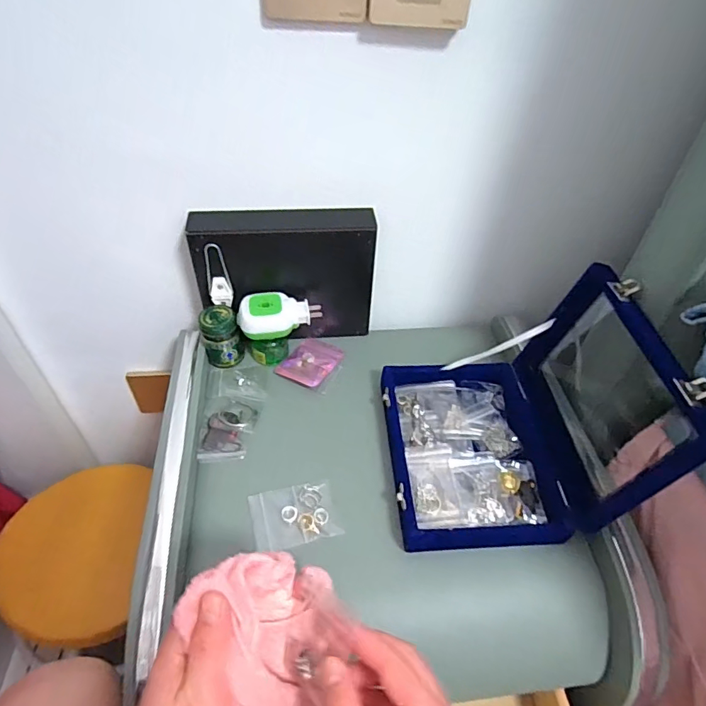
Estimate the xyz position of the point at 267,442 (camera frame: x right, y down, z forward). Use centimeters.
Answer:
(-9.1, 9.5, 51.1)

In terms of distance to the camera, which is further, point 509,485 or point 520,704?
point 520,704

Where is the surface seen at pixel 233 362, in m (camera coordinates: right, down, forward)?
(-0.145, 0.011, 0.584)

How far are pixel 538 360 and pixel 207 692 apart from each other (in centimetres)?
44.0

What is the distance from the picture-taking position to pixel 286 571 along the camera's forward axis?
32.4 centimetres

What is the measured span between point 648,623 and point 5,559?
757 millimetres

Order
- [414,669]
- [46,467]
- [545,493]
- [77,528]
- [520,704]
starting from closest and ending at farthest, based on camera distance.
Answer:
[414,669] → [545,493] → [520,704] → [77,528] → [46,467]

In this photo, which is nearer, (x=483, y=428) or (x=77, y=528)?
(x=483, y=428)

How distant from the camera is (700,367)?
1.191ft

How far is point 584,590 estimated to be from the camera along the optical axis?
0.441 meters

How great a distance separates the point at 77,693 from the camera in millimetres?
377

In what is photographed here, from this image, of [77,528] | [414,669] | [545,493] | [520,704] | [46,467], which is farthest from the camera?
[46,467]

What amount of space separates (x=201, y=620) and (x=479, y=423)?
0.349 m

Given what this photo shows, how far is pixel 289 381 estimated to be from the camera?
56.6cm

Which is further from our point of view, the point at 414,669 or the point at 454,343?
the point at 454,343

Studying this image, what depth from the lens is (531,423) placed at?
1.702 feet

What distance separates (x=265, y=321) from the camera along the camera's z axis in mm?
538

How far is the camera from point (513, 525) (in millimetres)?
441

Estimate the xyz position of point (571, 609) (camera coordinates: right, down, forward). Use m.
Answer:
(0.199, 0.235, 0.439)

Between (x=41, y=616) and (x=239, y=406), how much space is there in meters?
0.398

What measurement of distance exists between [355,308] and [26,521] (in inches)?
21.82

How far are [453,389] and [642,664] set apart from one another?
0.294 m

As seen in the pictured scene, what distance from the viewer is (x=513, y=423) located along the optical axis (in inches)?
21.09
